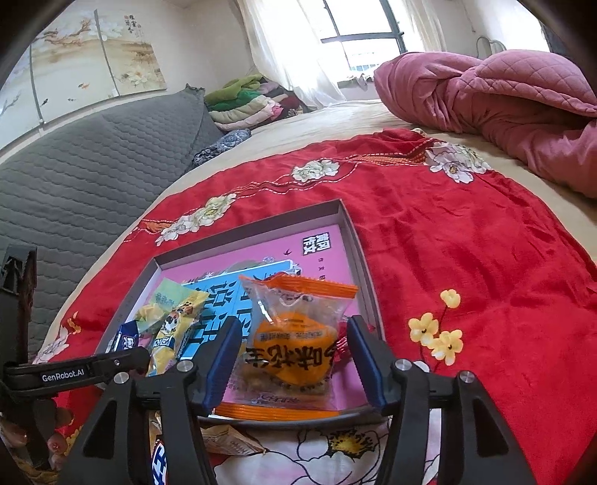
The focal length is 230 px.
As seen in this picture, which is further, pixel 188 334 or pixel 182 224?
pixel 182 224

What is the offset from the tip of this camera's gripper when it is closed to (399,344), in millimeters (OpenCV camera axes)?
(69, 19, 7)

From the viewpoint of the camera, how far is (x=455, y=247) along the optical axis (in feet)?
0.56

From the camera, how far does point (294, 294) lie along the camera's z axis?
0.411ft

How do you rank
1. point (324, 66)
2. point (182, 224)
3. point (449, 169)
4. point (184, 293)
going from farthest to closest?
point (324, 66), point (182, 224), point (449, 169), point (184, 293)

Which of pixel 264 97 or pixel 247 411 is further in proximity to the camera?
pixel 264 97

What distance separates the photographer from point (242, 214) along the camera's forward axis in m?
0.36

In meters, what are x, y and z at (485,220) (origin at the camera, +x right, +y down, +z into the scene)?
(0.212, -0.046, 0.189)

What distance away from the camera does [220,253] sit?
12.04 inches

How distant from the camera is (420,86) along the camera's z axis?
398mm

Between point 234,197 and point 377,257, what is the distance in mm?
333

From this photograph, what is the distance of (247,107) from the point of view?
58.10 inches

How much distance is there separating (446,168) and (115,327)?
0.54 m

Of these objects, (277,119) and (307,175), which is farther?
(277,119)

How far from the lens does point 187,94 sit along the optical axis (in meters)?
1.24

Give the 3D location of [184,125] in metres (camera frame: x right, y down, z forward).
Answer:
(-0.701, -0.852, 1.133)

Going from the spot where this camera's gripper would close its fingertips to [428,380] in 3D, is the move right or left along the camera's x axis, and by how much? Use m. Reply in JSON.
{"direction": "right", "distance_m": 0.049}

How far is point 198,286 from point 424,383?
10.28 inches

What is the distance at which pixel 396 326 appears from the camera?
0.15 metres

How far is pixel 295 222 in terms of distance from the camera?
0.905 ft

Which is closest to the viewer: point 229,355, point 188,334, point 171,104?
point 229,355

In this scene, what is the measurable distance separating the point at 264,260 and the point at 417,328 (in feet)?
0.59

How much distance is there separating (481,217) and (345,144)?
33.8 cm

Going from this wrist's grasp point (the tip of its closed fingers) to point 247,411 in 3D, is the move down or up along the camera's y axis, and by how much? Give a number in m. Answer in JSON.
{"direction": "down", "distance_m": 0.045}

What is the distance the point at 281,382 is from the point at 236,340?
3.6 cm

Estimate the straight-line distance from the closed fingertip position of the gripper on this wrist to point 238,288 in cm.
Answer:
12.4

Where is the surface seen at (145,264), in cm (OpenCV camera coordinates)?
(-28.6, 0.6, 36.8)
